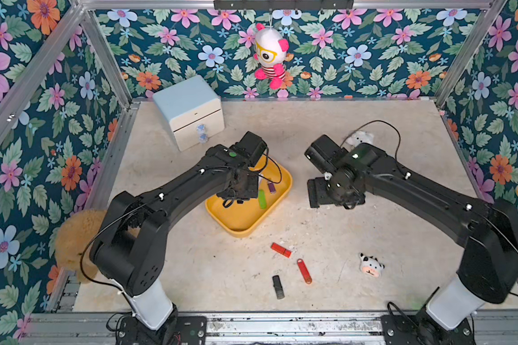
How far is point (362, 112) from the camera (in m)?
1.20
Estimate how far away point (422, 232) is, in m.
0.92
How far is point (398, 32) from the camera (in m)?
1.06
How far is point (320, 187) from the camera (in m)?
0.76
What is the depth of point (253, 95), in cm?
125.6
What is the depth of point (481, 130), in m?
1.04
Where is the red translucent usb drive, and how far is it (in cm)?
(305, 272), 84.4 cm
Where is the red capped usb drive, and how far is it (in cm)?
(287, 253), 87.2 cm
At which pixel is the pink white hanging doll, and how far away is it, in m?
(272, 54), 0.990 m
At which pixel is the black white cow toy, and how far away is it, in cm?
(371, 265), 82.9 cm
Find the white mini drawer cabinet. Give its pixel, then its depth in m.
(187, 104), 1.002 m
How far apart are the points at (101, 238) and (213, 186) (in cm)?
19.4
